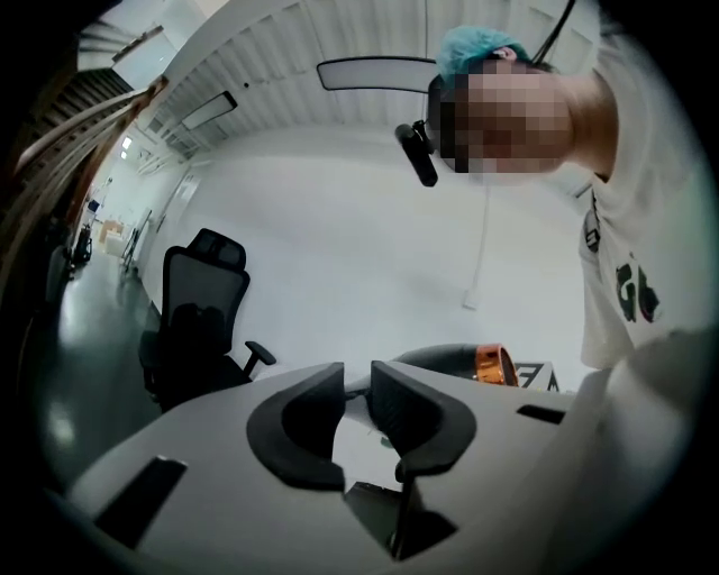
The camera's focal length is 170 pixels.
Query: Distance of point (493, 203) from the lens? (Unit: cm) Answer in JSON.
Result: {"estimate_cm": 86.7}
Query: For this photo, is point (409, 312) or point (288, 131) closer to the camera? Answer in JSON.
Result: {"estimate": "point (409, 312)"}
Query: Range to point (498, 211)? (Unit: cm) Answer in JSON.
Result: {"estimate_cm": 85.4}
